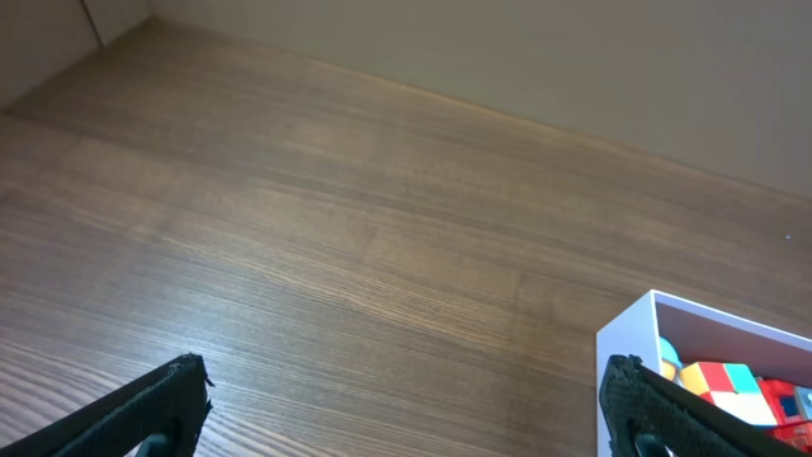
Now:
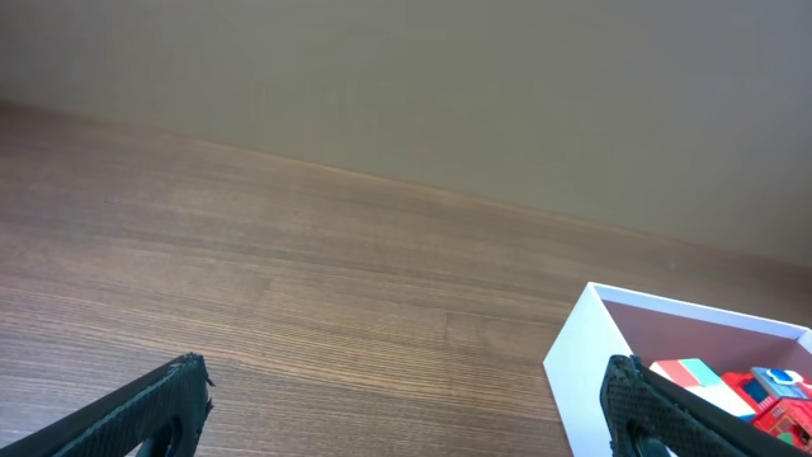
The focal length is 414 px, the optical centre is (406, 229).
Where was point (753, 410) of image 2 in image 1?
[776, 421]
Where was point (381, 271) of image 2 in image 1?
[470, 224]
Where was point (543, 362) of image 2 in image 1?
[596, 333]
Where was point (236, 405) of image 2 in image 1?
[349, 337]
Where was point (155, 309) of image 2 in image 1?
[292, 250]
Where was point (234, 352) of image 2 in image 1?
[348, 293]
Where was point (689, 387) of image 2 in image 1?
[718, 392]
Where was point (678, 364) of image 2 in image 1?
[720, 368]
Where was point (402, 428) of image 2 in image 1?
[465, 372]
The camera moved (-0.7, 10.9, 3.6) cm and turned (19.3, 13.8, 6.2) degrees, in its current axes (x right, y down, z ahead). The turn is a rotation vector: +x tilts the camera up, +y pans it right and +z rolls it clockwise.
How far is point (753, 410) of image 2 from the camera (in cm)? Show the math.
Same point in image 1: (776, 421)
Lens distortion: small
Without the rotation = (776, 421) rotated by (-19.3, -13.8, -6.2) degrees = (703, 527)
Disparity in y = 527 - 410 = 117 px
Pixels from centre = 527 - 229 = 298 px
Depth = (focal length × move down - pixels from centre × move ahead) / disparity = (414 × 10.9 - 298 × 3.6) / 117 = (4512.6 - 1072.8) / 117 = 3439.8 / 117 = 29.4 cm
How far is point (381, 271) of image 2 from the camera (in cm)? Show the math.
Same point in image 1: (470, 224)
Lens distortion: small
Without the rotation = (470, 224) rotated by (-19.3, -13.8, -6.2) degrees = (377, 366)
Disparity in y = 366 - 271 = 95 px
Pixels from centre = 366 - 229 = 137 px
Depth = (focal length × move down - pixels from centre × move ahead) / disparity = (414 × 10.9 - 137 × 3.6) / 95 = (4512.6 - 493.2) / 95 = 4019.4 / 95 = 42.3 cm
